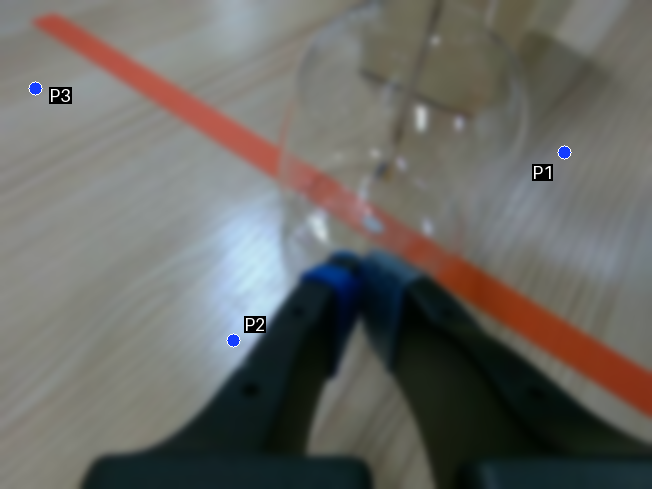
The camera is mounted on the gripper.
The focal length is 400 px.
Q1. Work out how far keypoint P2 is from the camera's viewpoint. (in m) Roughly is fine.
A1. 0.16 m

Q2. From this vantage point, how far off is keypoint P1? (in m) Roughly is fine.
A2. 0.25 m

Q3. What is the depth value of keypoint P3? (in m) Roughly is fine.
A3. 0.24 m

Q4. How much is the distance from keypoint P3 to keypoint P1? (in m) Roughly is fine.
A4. 0.33 m

